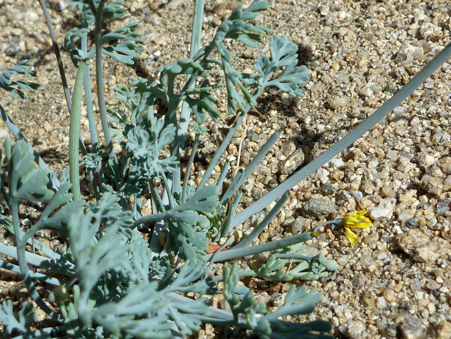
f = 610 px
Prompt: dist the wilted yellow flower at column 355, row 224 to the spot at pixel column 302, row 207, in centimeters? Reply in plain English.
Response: Straight-line distance, the wilted yellow flower at column 355, row 224 to the spot at pixel column 302, row 207: 1.9 cm.

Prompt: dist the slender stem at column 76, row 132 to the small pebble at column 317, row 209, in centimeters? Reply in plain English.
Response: Straight-line distance, the slender stem at column 76, row 132 to the small pebble at column 317, row 209: 7.2 cm.

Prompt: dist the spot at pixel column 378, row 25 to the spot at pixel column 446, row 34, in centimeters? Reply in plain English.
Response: Straight-line distance, the spot at pixel column 378, row 25 to the spot at pixel column 446, row 34: 2.3 cm.

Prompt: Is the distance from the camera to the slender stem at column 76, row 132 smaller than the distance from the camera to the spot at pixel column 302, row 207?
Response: Yes.

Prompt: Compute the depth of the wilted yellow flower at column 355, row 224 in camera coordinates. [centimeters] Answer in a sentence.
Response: In this image, the depth of the wilted yellow flower at column 355, row 224 is roughly 16.9 cm.

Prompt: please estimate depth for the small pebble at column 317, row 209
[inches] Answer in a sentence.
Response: The z-distance from the camera to the small pebble at column 317, row 209 is 7.0 in.

